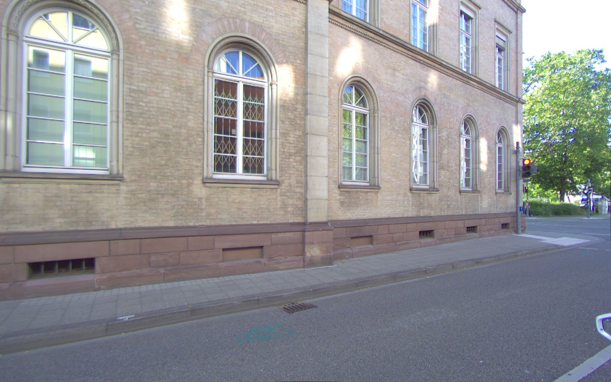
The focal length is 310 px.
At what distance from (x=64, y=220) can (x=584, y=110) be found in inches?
1398

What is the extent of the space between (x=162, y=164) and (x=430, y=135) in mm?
8500

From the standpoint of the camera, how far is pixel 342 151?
27.8 feet

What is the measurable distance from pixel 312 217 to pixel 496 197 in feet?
33.9

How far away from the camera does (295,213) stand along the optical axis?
6881 millimetres

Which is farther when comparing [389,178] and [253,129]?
[389,178]

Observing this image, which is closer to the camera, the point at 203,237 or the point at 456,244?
the point at 203,237

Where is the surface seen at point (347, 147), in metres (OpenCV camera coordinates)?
(1.10, -1.21, 8.61)

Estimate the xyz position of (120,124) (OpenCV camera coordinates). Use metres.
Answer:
(-3.18, -1.11, 5.31)

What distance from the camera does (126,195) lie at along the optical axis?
17.5 ft

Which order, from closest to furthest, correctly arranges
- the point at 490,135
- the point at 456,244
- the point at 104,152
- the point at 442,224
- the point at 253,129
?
the point at 104,152, the point at 253,129, the point at 456,244, the point at 442,224, the point at 490,135

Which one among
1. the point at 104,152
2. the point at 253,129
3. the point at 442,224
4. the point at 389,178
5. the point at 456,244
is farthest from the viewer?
the point at 442,224

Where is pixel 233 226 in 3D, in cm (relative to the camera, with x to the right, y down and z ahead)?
(-147, 62, 618)

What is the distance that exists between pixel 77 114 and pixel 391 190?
24.8 ft

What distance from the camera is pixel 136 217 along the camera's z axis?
5.42m

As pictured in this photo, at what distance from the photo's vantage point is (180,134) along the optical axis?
575 cm

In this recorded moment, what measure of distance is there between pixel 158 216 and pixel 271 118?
9.41 feet

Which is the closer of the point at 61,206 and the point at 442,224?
the point at 61,206

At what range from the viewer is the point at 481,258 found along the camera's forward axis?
8384 millimetres

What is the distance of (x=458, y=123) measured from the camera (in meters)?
11.5

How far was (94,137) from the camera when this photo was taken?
573 centimetres

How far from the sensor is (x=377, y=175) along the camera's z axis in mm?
8794

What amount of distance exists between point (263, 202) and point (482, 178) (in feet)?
33.2
